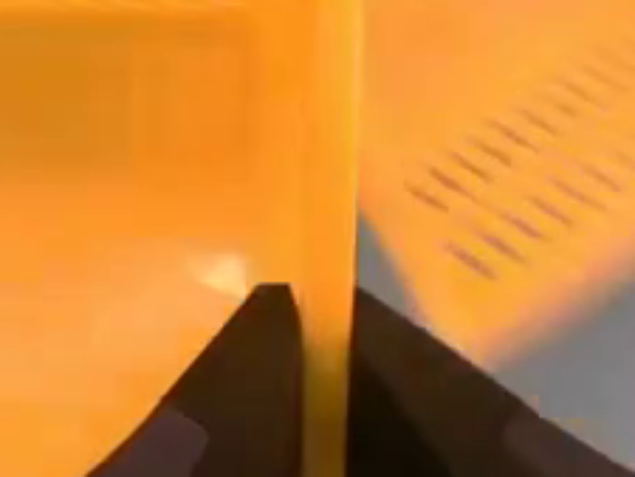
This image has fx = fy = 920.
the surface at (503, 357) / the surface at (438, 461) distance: 8 inches
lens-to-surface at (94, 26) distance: 6 inches
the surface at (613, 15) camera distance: 10 inches
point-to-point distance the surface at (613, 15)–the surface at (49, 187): 6 inches
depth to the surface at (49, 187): 7 inches
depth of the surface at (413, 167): 9 inches
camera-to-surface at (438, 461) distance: 3 inches
